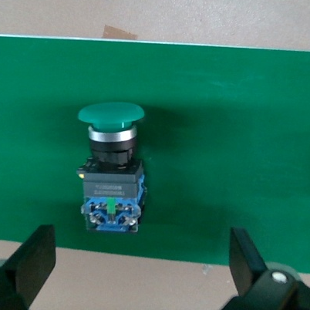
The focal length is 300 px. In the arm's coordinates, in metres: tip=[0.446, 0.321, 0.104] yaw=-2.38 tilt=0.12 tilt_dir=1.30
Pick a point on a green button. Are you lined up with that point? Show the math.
Green button: at (110, 166)
Where the gripper would land: (154, 202)
Offset right in the picture: about -0.021 m
Offset up in the picture: about 0.034 m
Picture right, in the arm's axes = (cos(yaw), sin(yaw)) = (cos(-2.38), sin(-2.38)) = (-0.724, -0.690)
Picture up, in the arm's axes = (-sin(yaw), cos(yaw)) = (0.690, -0.724)
Move = offset right * picture right + offset up * picture up = -0.021 * (-0.724, -0.690) + 0.034 * (0.690, -0.724) = (0.039, -0.010) m
Target = tip + move = (0.446, 0.321) + (0.039, -0.010) = (0.485, 0.311) m
Distance to move = sqrt(0.039^2 + (-0.010)^2) = 0.040 m
Lined up (within 0.02 m)? 0.040 >= 0.02, so no
